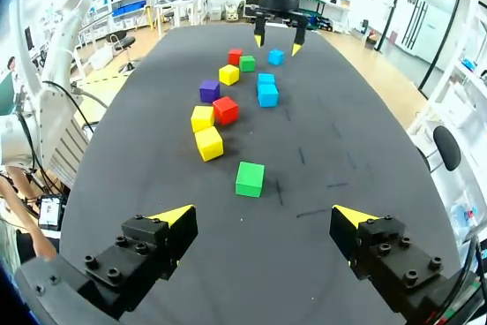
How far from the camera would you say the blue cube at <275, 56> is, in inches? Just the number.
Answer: 17.4
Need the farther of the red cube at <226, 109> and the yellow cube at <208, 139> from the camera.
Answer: red cube
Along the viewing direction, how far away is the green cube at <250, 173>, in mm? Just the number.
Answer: 211
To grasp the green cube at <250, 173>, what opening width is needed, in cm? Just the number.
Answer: 3.0
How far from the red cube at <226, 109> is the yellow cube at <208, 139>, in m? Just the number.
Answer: 0.065
